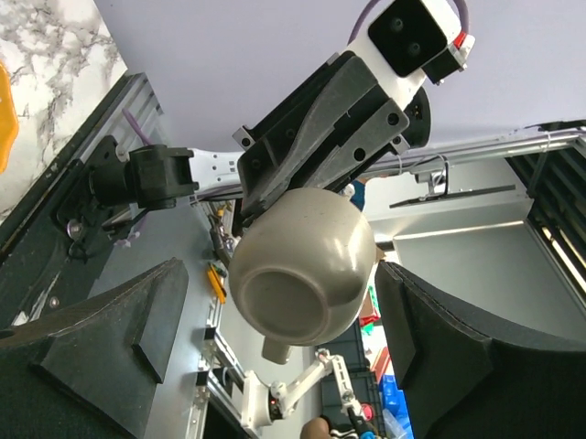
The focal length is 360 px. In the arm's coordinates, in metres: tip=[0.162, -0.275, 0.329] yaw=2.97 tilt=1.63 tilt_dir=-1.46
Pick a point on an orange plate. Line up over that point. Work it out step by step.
Orange plate: at (9, 121)
Where the gripper would land: (279, 269)
Gap right in the picture ~ -0.051 m
Gap up in the picture ~ 0.204 m
Picture right, in the arm's axes = (cos(yaw), sin(yaw)) = (cos(2.97), sin(2.97)) = (-0.985, 0.171)
Picture up, in the arm's axes = (-sin(yaw), cos(yaw)) = (-0.171, -0.985)
Move = gap right * picture right + gap up * picture up = -0.051 * (-0.985, 0.171) + 0.204 * (-0.171, -0.985) = (0.015, -0.210) m
Goal = tip + move = (0.162, -0.275) + (0.015, -0.210) = (0.177, -0.485) m
Distance to move = sqrt(0.015**2 + (-0.210)**2) = 0.211 m
Already lined up (within 0.02 m)? 0.211 >= 0.02, so no
